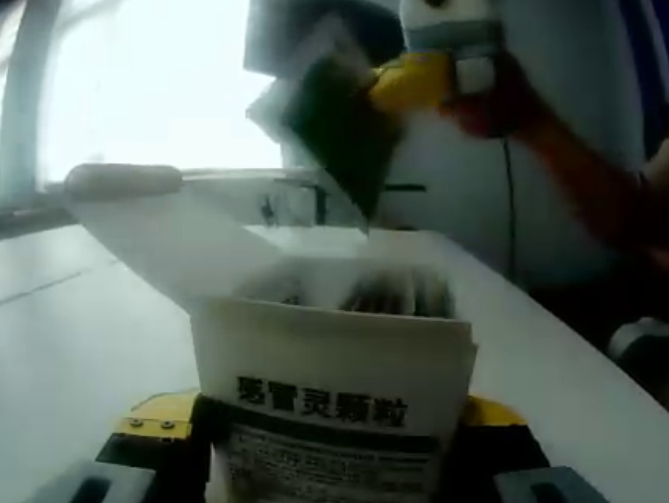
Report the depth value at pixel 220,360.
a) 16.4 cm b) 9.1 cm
b) 9.1 cm
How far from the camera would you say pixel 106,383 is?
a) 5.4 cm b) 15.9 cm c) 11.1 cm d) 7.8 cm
b) 15.9 cm
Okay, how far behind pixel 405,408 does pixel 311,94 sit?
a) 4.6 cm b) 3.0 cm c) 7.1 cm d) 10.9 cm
a) 4.6 cm
